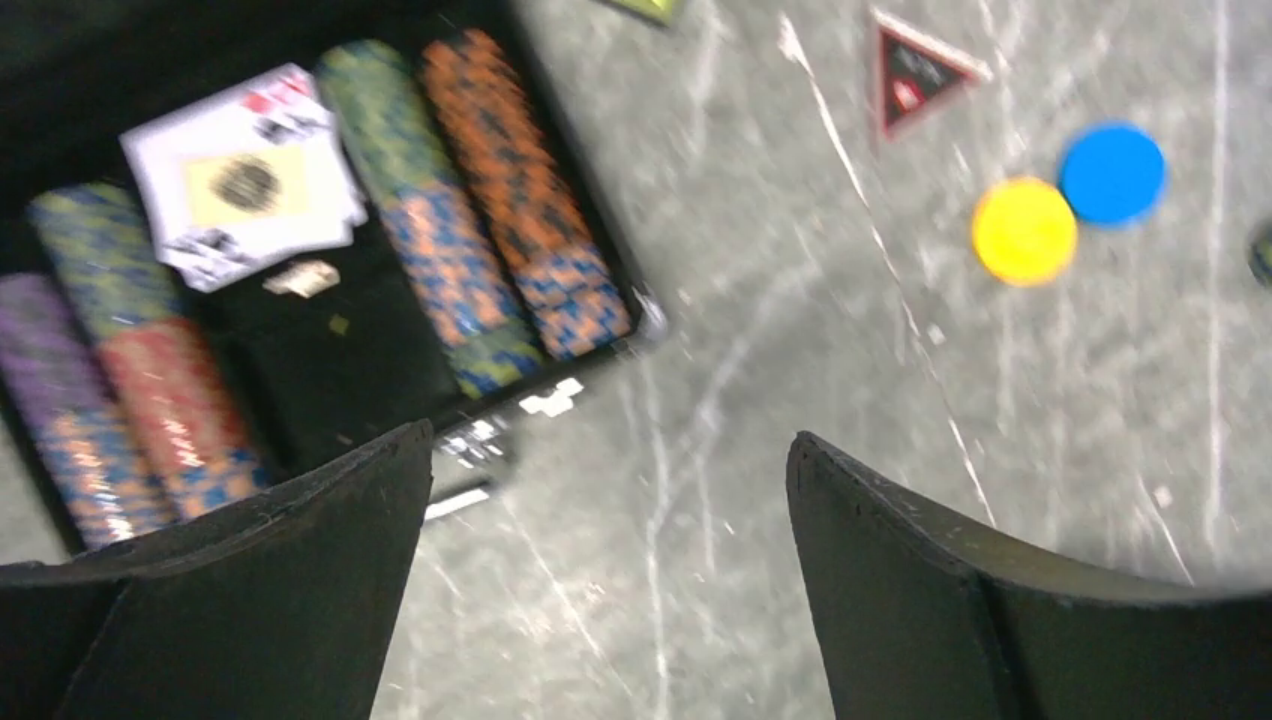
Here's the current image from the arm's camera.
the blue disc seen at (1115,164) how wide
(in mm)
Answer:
Approx. 51 mm
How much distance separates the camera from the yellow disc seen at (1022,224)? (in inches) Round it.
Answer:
Approx. 12 in
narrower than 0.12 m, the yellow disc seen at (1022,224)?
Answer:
Yes
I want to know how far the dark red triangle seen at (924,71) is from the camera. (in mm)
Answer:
Approx. 320 mm
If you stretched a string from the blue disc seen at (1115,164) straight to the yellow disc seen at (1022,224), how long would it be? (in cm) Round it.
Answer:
Approx. 5 cm
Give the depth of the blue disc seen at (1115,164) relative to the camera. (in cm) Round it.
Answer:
Approx. 32 cm
